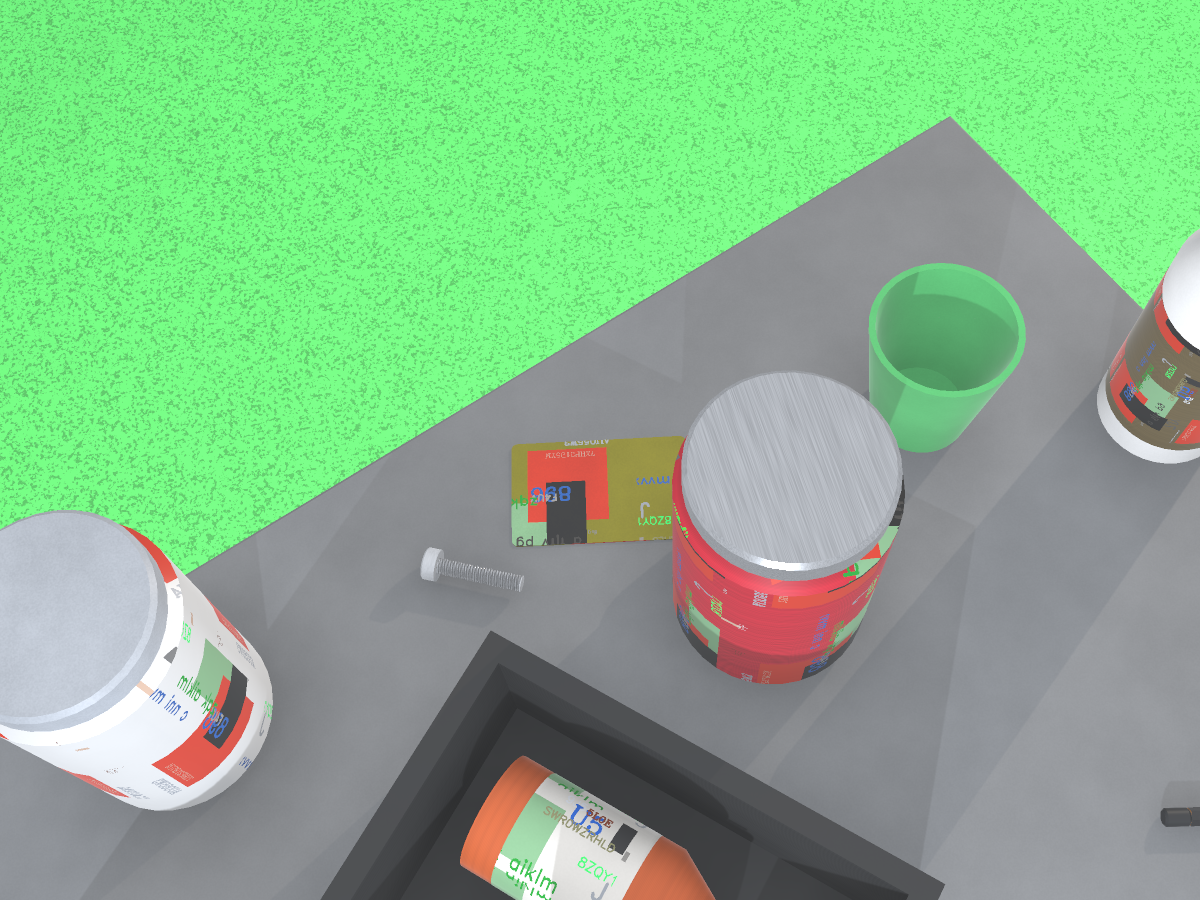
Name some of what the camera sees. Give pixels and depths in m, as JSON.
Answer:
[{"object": "jar", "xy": [123, 664], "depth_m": 0.480}, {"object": "card", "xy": [593, 491], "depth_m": 0.662}]

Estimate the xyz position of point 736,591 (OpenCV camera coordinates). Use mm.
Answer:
(51, 53, 515)

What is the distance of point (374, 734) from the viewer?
61.8 centimetres

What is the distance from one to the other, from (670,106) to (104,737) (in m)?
1.483

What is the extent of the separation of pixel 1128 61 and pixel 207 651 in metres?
1.669

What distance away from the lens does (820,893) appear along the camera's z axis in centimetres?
57.6

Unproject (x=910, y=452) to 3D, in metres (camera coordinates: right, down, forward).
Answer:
(0.151, 0.001, 0.663)

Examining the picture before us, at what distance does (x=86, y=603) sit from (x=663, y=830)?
258mm

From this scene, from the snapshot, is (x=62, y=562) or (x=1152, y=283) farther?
(x=1152, y=283)

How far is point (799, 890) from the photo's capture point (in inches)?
22.73

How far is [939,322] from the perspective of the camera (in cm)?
64.7

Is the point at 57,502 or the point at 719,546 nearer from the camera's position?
the point at 719,546

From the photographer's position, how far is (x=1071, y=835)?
1.916 ft

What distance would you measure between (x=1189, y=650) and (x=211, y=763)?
43.2 cm

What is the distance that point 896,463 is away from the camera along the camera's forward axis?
502mm

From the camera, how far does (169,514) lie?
1.620m

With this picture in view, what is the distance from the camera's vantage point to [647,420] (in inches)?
26.69

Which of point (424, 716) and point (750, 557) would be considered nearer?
point (750, 557)
